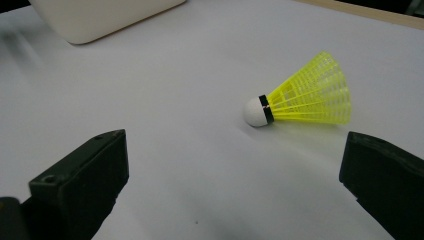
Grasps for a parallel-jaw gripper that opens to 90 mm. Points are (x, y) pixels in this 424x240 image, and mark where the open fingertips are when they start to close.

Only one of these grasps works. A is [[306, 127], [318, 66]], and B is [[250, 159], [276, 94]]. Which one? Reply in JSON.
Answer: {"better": "A", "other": "slips"}

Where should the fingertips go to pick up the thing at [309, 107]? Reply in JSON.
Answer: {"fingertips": [[283, 75], [316, 123]]}

